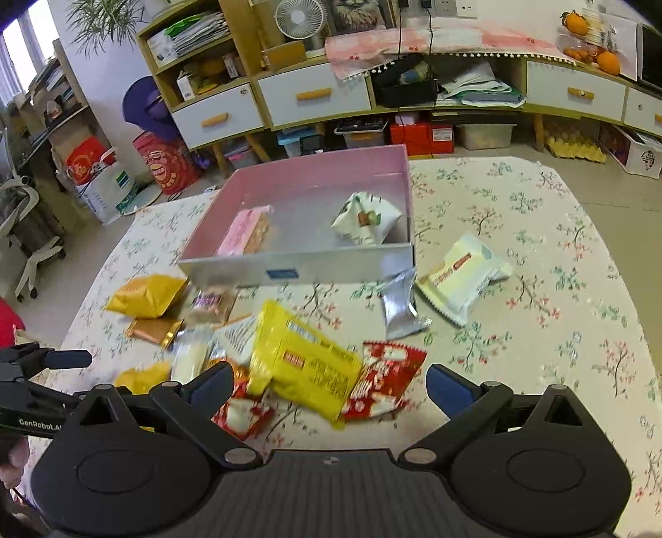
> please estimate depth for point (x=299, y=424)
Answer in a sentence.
The z-distance from the camera to point (x=299, y=424) is 0.217 m.
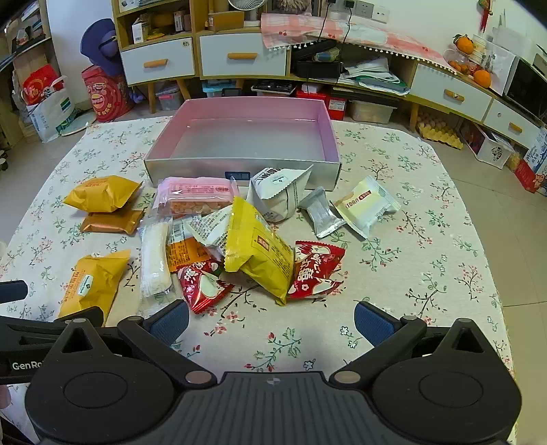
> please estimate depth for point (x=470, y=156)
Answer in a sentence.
The z-distance from the camera to point (x=470, y=156) is 1.020 m.
